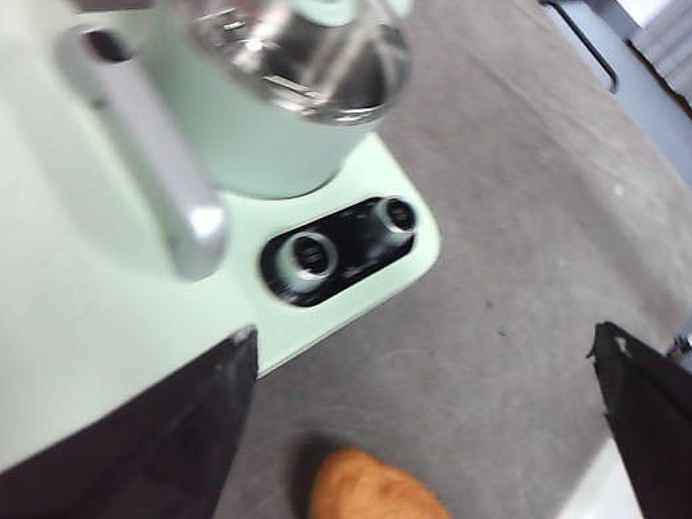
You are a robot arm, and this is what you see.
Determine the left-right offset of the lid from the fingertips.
Left by 0.088 meters.
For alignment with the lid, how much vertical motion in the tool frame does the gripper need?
Up by 0.053 meters.
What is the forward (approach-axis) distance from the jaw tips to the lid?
0.268 meters.
